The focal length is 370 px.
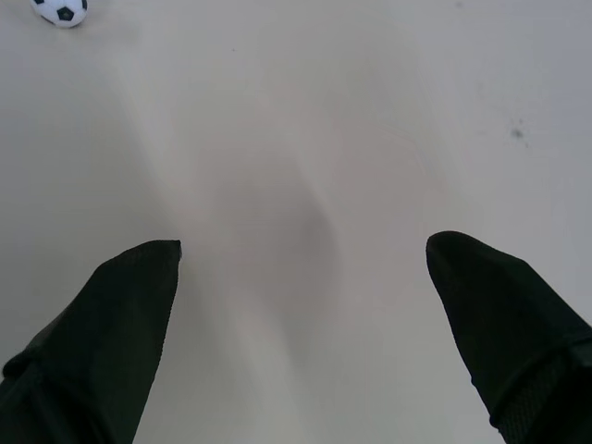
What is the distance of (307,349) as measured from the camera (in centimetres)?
12.6

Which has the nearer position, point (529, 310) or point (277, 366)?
point (529, 310)

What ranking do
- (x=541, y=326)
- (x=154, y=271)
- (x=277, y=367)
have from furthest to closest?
(x=277, y=367) → (x=154, y=271) → (x=541, y=326)

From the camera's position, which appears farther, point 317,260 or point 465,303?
point 317,260

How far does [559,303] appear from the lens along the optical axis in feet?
0.21

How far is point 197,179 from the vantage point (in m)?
0.13

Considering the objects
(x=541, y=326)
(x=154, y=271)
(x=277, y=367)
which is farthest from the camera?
(x=277, y=367)

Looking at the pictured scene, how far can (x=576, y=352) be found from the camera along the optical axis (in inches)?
2.21

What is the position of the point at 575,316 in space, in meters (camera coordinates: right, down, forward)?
(0.048, 0.016, 0.061)

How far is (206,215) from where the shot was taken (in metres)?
0.13

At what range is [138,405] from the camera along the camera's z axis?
0.231 feet

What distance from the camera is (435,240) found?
9.5 cm

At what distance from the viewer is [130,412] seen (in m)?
0.07

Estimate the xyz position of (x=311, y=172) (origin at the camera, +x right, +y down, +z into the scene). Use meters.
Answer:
(0.008, -0.019, 0.144)

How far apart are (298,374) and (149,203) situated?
7.6cm

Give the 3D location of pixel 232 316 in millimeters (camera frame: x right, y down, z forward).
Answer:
(-20, 32, 123)

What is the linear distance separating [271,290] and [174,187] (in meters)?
0.05

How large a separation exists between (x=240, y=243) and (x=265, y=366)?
1.67 inches

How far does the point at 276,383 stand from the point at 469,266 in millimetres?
74

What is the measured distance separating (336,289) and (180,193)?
0.07 metres

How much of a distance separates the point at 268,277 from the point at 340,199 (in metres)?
0.04

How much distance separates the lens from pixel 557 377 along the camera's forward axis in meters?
0.06
